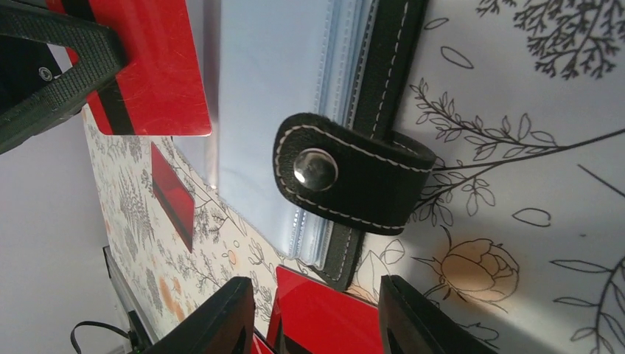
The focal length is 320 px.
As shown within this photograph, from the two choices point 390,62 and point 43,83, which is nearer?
point 390,62

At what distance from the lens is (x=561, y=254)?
6.5cm

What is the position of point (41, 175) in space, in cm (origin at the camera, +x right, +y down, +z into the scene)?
(-48.7, -0.8, 56.0)

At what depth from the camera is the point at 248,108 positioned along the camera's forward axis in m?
0.12

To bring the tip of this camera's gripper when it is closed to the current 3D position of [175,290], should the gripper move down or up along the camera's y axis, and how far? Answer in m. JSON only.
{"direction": "down", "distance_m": 0.073}

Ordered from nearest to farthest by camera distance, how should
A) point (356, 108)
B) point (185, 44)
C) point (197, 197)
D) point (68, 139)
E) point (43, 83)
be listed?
point (356, 108), point (185, 44), point (43, 83), point (197, 197), point (68, 139)

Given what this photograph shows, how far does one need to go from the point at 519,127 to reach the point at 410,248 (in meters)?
0.04

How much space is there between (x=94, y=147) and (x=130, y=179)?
202 millimetres

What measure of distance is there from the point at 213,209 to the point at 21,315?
27.20 inches

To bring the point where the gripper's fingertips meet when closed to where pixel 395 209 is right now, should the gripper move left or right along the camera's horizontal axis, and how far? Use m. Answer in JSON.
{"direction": "right", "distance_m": 0.017}

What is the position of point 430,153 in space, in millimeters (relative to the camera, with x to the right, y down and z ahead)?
(29, -6, 78)

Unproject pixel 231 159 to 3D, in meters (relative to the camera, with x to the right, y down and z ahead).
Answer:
(-0.035, -0.009, 0.136)

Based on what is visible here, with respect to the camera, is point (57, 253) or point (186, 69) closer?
point (186, 69)

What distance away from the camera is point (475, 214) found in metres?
0.08

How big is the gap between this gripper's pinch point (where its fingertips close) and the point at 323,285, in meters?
0.03

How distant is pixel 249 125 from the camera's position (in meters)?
0.12

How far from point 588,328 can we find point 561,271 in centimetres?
1.2

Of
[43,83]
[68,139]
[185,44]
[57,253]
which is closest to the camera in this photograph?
[185,44]

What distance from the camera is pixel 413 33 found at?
75mm

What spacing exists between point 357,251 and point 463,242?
0.04 m

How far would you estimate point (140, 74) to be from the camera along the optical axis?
4.99 inches

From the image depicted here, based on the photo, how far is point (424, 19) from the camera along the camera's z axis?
0.07 meters

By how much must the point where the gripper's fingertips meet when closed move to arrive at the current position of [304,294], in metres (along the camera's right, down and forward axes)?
(-0.006, 0.016, 0.042)

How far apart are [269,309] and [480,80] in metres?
0.15

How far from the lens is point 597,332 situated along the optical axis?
0.06 m

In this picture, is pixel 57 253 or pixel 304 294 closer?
pixel 304 294

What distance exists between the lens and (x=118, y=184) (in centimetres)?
41.4
